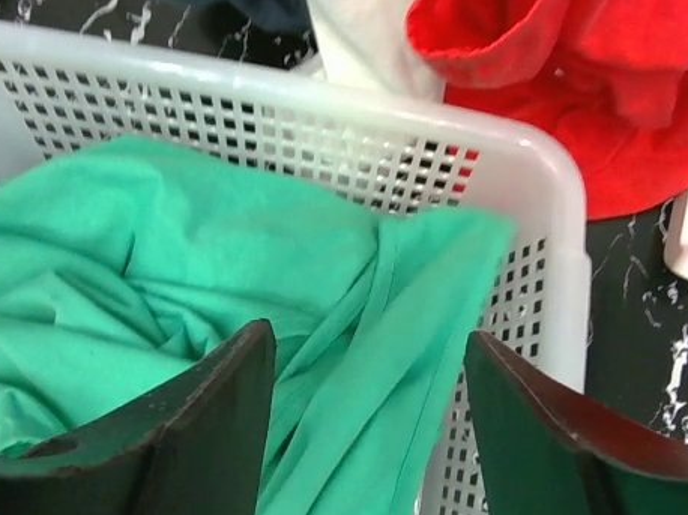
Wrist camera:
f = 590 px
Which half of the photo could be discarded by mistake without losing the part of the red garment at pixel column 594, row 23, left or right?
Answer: left
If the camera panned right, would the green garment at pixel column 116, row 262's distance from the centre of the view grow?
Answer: yes
